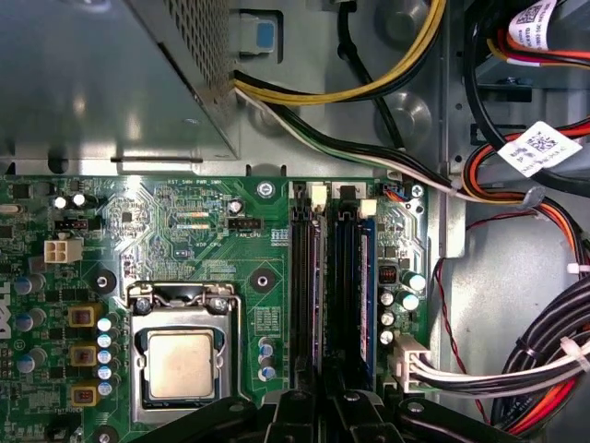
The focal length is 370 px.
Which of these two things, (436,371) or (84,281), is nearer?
(436,371)

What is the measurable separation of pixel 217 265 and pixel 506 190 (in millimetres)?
134

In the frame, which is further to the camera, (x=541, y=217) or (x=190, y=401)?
(x=541, y=217)

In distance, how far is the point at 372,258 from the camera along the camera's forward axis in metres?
0.15

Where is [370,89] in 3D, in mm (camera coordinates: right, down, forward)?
(28, -51, 135)

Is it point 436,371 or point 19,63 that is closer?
point 19,63

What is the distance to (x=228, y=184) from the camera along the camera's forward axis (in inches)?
6.81

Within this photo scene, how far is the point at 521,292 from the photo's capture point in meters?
0.20

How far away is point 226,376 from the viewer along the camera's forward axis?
0.17m

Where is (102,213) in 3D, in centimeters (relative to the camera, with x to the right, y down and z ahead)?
(-8.9, -0.6, 17.0)

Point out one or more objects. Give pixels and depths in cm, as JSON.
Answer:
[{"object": "processor socket", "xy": [182, 360], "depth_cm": 16.8}, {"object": "motherboard", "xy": [167, 221], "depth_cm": 17.2}]

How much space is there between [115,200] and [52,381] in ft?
0.30

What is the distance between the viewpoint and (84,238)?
17.0 centimetres

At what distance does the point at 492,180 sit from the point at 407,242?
0.05 metres

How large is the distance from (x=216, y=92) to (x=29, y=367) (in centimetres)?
15.6

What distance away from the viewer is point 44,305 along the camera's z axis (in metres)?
0.17

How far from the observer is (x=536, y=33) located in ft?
0.39

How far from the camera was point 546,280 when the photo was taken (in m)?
0.20
